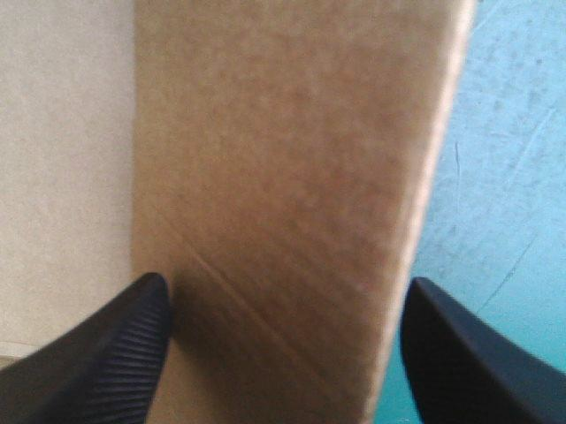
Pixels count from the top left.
**If you stretched a string from the surface at x=24, y=93 straight to the surface at x=114, y=146, how long would it be? In mm, please.**
Around 37 mm

**which of the surface at x=54, y=316 and the surface at x=139, y=54 does the camera see from farther away**
The surface at x=54, y=316

**Tell me the distance from the viewpoint to the surface at x=24, y=93. In mm, please.**
Around 163 mm

**Estimate the camera's range to the surface at x=114, y=146. In mm, please.**
Around 167 mm

**What's the spatial distance between the surface at x=54, y=316 and the surface at x=547, y=322? In mm, please.**
Around 207 mm

**I'm trying to tell which is farther from the camera, the surface at x=30, y=45 or the surface at x=547, y=322.**
The surface at x=547, y=322

**Could you estimate how far the surface at x=509, y=192 is from the camera? In mm, please.**
Around 170 mm

